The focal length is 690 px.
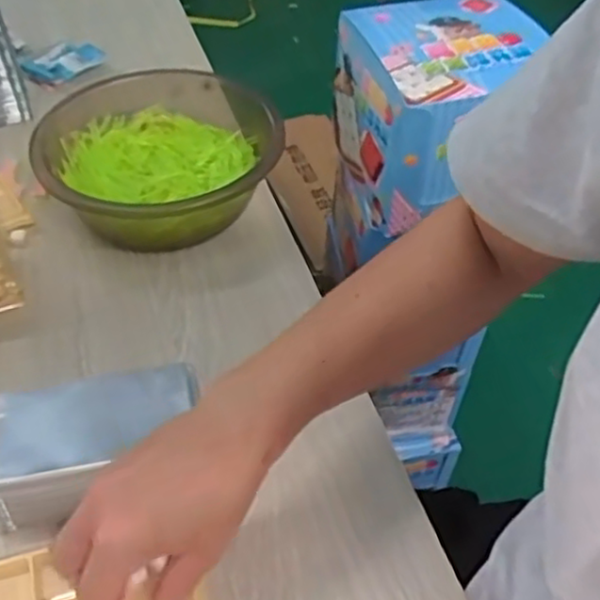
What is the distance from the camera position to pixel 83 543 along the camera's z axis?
34.3 centimetres

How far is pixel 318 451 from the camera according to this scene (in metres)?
0.467

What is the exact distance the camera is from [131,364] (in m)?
0.533

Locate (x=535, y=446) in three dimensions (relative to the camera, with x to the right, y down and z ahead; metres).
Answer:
(0.305, 0.192, 0.938)

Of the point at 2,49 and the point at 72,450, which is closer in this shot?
the point at 72,450

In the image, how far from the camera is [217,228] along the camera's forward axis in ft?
2.001

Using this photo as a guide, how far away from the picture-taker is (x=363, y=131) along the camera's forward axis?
2.016 ft

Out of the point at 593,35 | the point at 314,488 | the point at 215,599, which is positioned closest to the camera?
the point at 593,35

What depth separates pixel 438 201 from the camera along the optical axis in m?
0.594

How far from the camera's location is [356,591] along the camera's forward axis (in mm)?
414

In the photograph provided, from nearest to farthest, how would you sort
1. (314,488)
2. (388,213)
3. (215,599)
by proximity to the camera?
(215,599), (314,488), (388,213)

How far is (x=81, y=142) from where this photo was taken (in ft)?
2.132

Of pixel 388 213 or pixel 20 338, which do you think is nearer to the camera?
pixel 20 338

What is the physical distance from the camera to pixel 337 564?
428 millimetres

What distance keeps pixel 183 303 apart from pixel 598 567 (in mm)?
388

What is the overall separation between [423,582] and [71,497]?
21.9cm

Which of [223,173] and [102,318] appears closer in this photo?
[102,318]

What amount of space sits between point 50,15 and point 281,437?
111.1cm

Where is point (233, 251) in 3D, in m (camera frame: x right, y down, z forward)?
(-0.061, -0.044, 0.615)

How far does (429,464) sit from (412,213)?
455 mm

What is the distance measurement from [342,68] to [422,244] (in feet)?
1.020

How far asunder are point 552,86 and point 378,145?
0.288 metres

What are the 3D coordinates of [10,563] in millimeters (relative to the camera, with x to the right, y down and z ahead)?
(-178, 162, 407)
